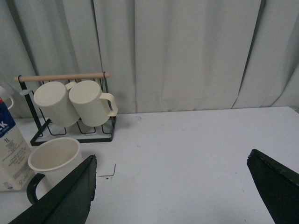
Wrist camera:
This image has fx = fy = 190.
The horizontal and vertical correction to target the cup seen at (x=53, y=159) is 215 millimetres to the left and 213 millimetres down.
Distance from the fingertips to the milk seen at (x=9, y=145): 320 millimetres.
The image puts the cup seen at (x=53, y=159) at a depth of 397 millimetres.
